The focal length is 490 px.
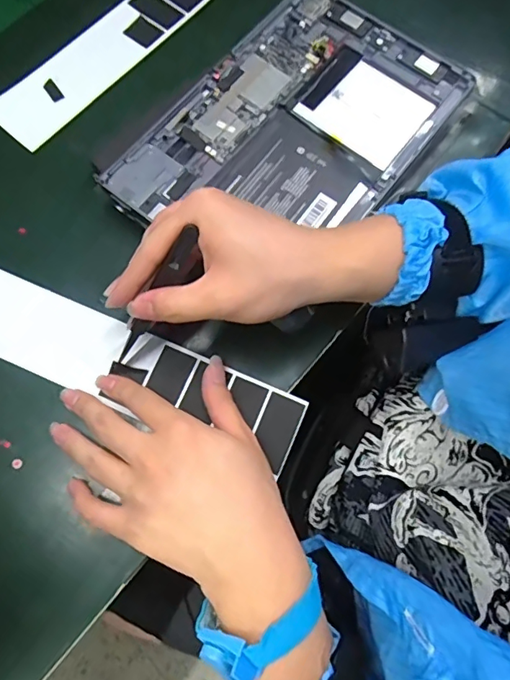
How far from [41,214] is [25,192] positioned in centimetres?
2.7

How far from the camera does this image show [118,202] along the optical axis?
344 millimetres

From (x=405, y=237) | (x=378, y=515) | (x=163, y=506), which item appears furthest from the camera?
(x=378, y=515)

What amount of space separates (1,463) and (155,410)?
11.2 centimetres

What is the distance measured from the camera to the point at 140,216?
13.41 inches

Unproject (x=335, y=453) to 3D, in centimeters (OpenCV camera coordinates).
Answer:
(7.0, 9.8, 43.2)

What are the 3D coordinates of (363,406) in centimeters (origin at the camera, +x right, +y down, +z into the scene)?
(9.6, 5.9, 44.1)

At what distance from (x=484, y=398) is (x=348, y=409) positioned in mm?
191

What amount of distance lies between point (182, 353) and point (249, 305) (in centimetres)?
8.8

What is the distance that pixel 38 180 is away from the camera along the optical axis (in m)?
0.374

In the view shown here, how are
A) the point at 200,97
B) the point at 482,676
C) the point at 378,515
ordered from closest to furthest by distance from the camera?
the point at 482,676
the point at 378,515
the point at 200,97

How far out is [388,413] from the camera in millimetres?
379

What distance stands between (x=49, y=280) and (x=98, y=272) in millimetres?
37

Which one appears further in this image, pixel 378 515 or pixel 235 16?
pixel 235 16

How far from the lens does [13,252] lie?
356mm

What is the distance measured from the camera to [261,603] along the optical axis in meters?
0.256

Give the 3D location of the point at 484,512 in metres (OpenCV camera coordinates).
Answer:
(0.112, 0.084, 0.246)

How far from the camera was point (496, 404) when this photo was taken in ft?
0.890

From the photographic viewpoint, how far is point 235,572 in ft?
0.848

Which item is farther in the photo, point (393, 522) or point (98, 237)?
point (98, 237)

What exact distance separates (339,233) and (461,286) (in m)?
0.088

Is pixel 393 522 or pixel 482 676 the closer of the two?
pixel 482 676

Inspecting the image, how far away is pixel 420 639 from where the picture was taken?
23.6 centimetres
